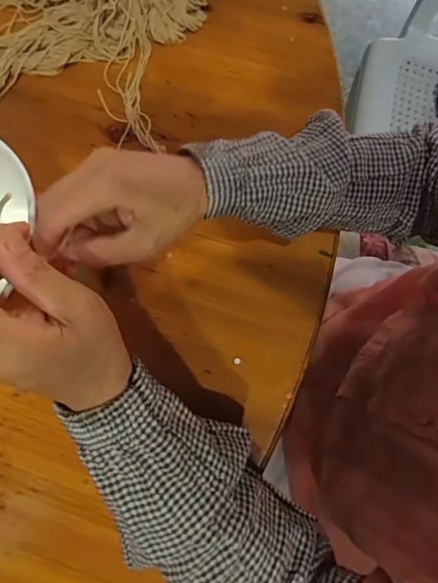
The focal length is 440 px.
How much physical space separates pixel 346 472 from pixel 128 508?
8.30 inches

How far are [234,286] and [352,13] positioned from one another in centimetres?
136.3

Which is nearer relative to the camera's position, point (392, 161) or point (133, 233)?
point (133, 233)

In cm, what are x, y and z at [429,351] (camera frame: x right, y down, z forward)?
(16.6, 4.6, 34.5)

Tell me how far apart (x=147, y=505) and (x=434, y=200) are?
1.008 feet

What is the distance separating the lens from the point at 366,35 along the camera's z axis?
131.1cm

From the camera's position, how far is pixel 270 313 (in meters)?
0.387

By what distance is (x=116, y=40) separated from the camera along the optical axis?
431mm

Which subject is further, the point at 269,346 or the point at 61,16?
the point at 61,16

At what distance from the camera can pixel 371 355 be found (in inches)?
17.60

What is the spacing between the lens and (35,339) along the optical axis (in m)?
0.211

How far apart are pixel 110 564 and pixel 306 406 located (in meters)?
0.269

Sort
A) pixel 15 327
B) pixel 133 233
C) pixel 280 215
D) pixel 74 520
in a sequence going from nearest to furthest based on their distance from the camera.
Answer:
1. pixel 15 327
2. pixel 133 233
3. pixel 280 215
4. pixel 74 520

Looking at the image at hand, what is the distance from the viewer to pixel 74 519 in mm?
365

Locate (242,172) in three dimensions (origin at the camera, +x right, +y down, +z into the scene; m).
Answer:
(0.017, -0.087, 0.304)

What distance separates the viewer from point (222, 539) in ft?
0.948

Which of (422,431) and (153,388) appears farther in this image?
(422,431)

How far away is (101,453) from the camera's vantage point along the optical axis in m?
0.269

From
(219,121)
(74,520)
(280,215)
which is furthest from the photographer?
(219,121)

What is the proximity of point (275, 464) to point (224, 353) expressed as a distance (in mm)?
222

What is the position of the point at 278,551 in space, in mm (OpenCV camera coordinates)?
(40, 169, 309)

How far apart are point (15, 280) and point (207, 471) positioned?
0.527ft

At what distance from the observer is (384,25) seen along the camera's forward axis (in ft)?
4.325
